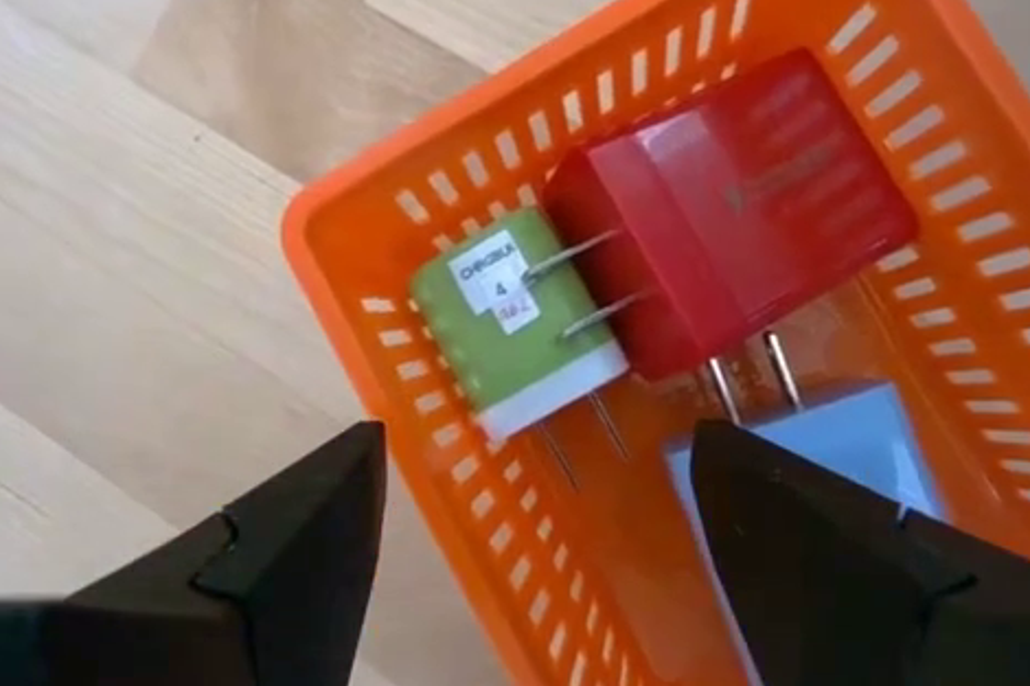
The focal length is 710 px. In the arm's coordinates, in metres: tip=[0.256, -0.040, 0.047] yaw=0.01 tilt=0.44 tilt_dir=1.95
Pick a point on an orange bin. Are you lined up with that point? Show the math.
Orange bin: at (1017, 325)
Spot straight below the gripper: (569, 421)
Offset right in the picture ≈ 0.081 m
Offset up in the picture ≈ 0.020 m
Picture right, in the arm's axes = (cos(yaw), sin(yaw)) = (cos(0.01), sin(0.01)) = (1.000, 0.010)
Picture up, in the arm's axes = (-sin(yaw), cos(yaw)) = (-0.010, 1.000)
Move = offset right × picture right + offset up × picture up = 0.081 × (1.000, 0.010) + 0.020 × (-0.010, 1.000) = (0.081, 0.021) m
Goal = tip + move = (0.256, -0.040) + (0.081, 0.021) = (0.337, -0.019) m
Length of the move = √(0.081² + 0.021²) = 0.084 m
Lined up (within 0.02 m)? 0.084 ≥ 0.02, so no
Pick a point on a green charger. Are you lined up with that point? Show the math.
Green charger: at (516, 323)
Spot straight below the gripper: (569, 421)
Offset right in the picture ≈ -0.009 m
Offset up in the picture ≈ 0.021 m
Picture right, in the arm's axes = (cos(yaw), sin(yaw)) = (cos(0.01), sin(0.01)) = (1.000, 0.010)
Picture up, in the arm's axes = (-sin(yaw), cos(yaw)) = (-0.010, 1.000)
Move = offset right × picture right + offset up × picture up = -0.009 × (1.000, 0.010) + 0.021 × (-0.010, 1.000) = (-0.009, 0.021) m
Goal = tip + move = (0.256, -0.040) + (-0.009, 0.021) = (0.247, -0.019) m
Length of the move = √((-0.009)² + 0.021²) = 0.023 m
Lined up (within 0.02 m)? 0.023 ≥ 0.02, so no
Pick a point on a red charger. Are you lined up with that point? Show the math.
Red charger: at (739, 202)
Spot straight below the gripper: (569, 421)
Offset right in the picture ≈ 0.032 m
Offset up in the picture ≈ 0.043 m
Picture right, in the arm's axes = (cos(yaw), sin(yaw)) = (cos(0.01), sin(0.01)) = (1.000, 0.010)
Picture up, in the arm's axes = (-sin(yaw), cos(yaw)) = (-0.010, 1.000)
Move = offset right × picture right + offset up × picture up = 0.032 × (1.000, 0.010) + 0.043 × (-0.010, 1.000) = (0.032, 0.043) m
Goal = tip + move = (0.256, -0.040) + (0.032, 0.043) = (0.288, 0.003) m
Length of the move = √(0.032² + 0.043²) = 0.054 m
Lined up (within 0.02 m)? 0.054 ≥ 0.02, so no
